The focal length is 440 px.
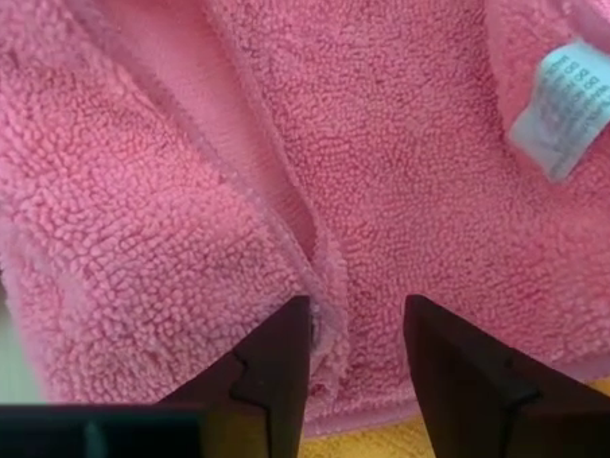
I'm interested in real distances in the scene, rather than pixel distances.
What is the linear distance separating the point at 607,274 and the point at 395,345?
0.180 ft

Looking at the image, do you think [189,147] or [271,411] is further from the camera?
[189,147]

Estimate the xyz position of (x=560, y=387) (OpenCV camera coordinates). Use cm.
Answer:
(3.7, 2.3, 6.1)

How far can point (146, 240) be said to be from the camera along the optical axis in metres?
0.103

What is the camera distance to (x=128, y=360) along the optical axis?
10.4cm

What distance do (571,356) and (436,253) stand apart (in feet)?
0.135

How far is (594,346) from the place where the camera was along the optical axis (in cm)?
10.0

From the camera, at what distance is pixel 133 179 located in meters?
0.106

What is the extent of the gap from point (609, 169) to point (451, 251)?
0.139ft

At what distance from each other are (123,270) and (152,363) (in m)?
0.023

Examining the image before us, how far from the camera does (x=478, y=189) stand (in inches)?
4.81

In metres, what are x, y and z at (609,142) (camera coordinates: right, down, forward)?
(0.072, -0.020, 0.100)

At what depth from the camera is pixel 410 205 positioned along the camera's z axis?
0.411ft

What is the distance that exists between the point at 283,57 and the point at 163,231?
6.5 centimetres

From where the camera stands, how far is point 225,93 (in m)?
0.131

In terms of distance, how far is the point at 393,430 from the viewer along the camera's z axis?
0.380 feet

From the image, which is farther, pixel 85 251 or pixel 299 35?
pixel 299 35

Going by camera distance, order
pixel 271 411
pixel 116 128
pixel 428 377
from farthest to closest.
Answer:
pixel 116 128, pixel 428 377, pixel 271 411

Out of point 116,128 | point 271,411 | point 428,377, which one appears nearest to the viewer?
point 271,411

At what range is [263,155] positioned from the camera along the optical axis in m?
0.128

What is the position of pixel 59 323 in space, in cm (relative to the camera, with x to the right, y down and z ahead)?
(-5.7, 2.2, 10.4)

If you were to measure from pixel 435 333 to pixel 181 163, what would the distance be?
0.236ft

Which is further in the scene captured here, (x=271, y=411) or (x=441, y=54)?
(x=441, y=54)
